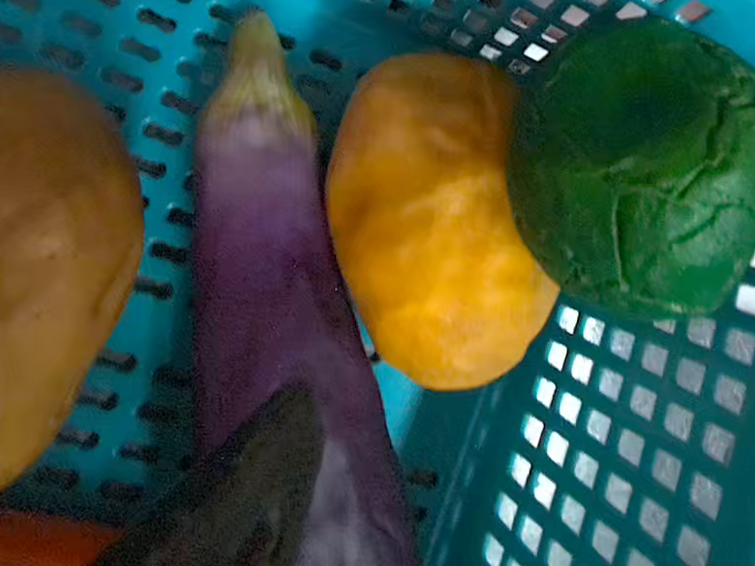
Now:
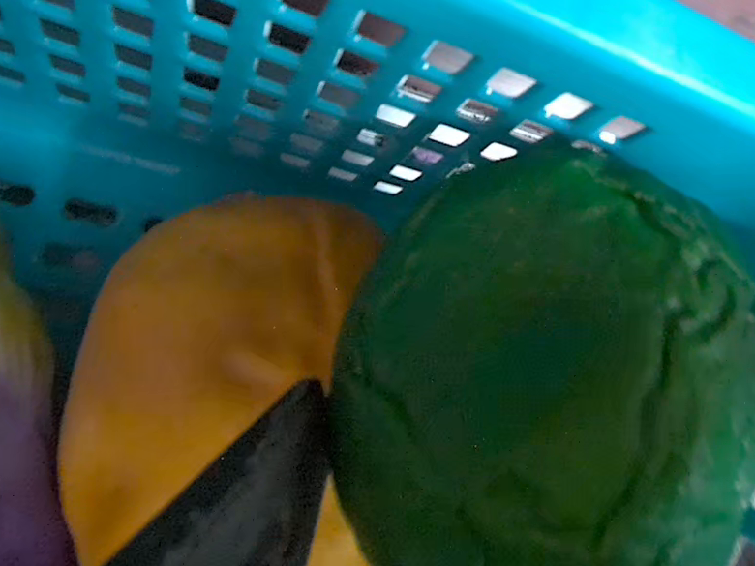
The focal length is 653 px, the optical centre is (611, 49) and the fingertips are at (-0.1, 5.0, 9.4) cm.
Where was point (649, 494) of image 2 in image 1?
[712, 176]
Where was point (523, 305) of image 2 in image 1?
[634, 86]
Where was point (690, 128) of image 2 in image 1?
[738, 11]
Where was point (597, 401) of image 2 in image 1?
[682, 128]
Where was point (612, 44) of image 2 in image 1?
out of view
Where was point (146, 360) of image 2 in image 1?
[384, 128]
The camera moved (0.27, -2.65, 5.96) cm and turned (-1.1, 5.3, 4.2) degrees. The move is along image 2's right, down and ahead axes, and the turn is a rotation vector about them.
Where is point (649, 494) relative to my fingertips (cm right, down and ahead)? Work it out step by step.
Match in image 1: (712, 176)
Lens distortion: small
Without the rotation = (712, 176) rotated by (1.1, -5.3, -4.2) degrees = (659, 156)
Disparity in y = 156 - 494 = -338 px
Pixels from centre = 156 - 49 = 107 px
Depth = (focal length × move down - pixels from centre × move ahead) / disparity = (653 × (-2.65) - 107 × 5.96) / (-338) = (-1730.45 - 637.72) / (-338) = -2368.17 / (-338) = 7.0 cm
Right of the camera ≈ 0.4 cm
Down from the camera ≈ 4.5 cm
From the fingertips = (right, down, depth) - fingertips = (0.4, 4.5, 7.0) - (-0.1, 5.0, 9.4) = (0.5, -0.5, -2.4) cm
Would closing now pinch that exact spot? maybe
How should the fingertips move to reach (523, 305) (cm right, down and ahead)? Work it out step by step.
Match in image 1: (634, 86)
Lens distortion: small
Without the rotation = (634, 86) rotated by (1.1, -5.3, -4.2) degrees = (576, 74)
Disparity in y = 74 - 305 = -231 px
Pixels from centre = 74 - 49 = 25 px
Depth = (focal length × move down - pixels from centre × move ahead) / disparity = (653 × (-2.65) - 25 × 5.96) / (-231) = (-1730.45 - 149) / (-231) = -1879.45 / (-231) = 8.1 cm
Right of the camera ≈ -1.1 cm
Down from the camera ≈ 3.0 cm
From the fingertips = (right, down, depth) - fingertips = (-1.1, 3.0, 8.1) - (-0.1, 5.0, 9.4) = (-1.0, -2.0, -1.3) cm
Would closing now pinch that exact spot? no
